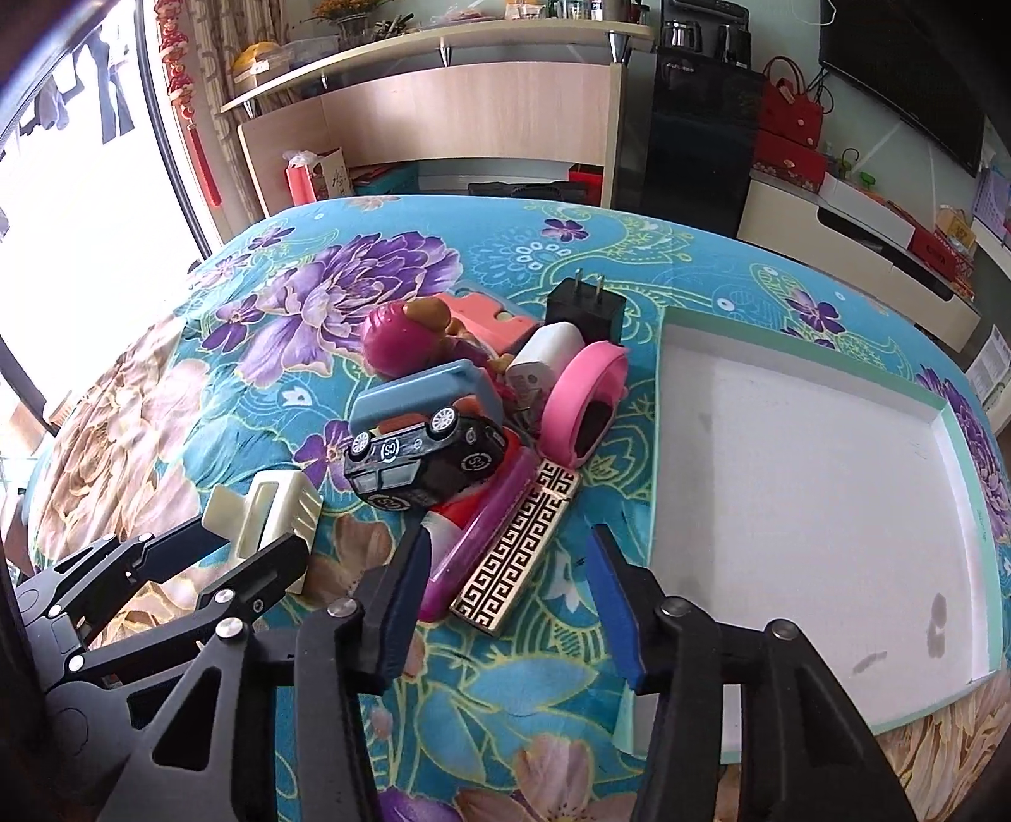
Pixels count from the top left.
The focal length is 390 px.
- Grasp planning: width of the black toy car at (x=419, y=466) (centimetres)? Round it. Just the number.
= 3
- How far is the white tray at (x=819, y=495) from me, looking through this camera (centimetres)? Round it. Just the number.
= 16
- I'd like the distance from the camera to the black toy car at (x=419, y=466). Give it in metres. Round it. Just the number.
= 0.14
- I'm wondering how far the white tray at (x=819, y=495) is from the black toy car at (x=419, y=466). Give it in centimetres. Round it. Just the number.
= 21
